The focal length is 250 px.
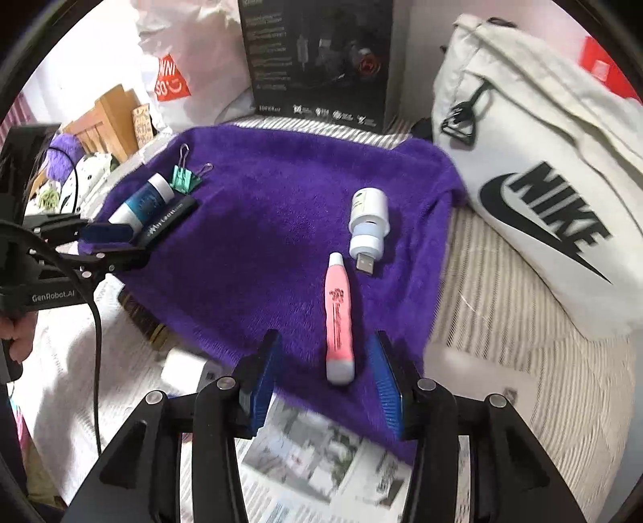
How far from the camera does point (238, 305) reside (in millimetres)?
167

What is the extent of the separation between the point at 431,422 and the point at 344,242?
0.494 ft

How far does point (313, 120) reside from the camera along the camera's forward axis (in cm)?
31.2

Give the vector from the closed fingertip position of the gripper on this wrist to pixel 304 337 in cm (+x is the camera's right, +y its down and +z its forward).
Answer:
(-1.5, 0.4, 2.5)

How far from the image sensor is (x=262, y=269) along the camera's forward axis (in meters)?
0.18

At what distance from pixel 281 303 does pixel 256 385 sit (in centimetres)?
9.4

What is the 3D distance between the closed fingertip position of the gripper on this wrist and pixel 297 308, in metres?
0.04

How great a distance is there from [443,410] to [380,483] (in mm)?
97

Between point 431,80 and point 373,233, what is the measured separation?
282 mm

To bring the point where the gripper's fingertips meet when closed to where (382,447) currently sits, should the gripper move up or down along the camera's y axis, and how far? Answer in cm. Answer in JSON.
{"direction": "down", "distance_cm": 6.6}

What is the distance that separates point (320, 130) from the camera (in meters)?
0.30

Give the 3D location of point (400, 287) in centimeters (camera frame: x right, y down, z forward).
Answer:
(5.1, 0.9, 16.7)

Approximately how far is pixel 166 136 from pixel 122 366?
413mm

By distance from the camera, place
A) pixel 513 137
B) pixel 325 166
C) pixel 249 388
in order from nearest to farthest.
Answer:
1. pixel 249 388
2. pixel 513 137
3. pixel 325 166

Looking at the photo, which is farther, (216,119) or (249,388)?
(216,119)

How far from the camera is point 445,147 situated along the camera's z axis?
0.19 metres

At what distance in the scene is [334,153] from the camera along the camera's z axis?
0.22m

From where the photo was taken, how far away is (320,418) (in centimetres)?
13.2

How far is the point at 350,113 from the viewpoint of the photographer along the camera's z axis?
0.914 ft

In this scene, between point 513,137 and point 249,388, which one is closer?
point 249,388

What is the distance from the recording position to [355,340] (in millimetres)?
150

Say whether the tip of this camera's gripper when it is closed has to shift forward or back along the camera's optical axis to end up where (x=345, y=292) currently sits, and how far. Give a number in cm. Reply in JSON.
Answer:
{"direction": "forward", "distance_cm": 2.7}

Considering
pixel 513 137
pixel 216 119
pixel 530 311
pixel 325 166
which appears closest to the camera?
pixel 513 137

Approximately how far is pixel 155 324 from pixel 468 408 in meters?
0.20

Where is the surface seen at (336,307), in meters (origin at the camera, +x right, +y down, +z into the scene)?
(0.006, 0.021, 0.152)

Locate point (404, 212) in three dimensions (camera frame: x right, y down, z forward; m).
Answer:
(0.067, -0.053, 0.201)

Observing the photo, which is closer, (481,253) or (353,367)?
(353,367)
